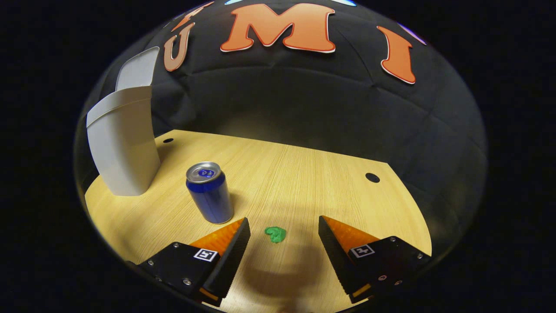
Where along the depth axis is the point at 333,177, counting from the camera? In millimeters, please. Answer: Its depth is about 354mm.
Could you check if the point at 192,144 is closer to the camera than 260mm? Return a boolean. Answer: False
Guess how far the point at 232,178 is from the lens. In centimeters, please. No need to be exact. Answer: Looks like 31cm.
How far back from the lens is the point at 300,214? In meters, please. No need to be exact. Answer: Roughly 0.24m.
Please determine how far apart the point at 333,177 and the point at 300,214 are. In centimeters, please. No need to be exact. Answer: My estimate is 17cm.
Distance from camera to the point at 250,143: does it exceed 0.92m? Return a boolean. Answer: False
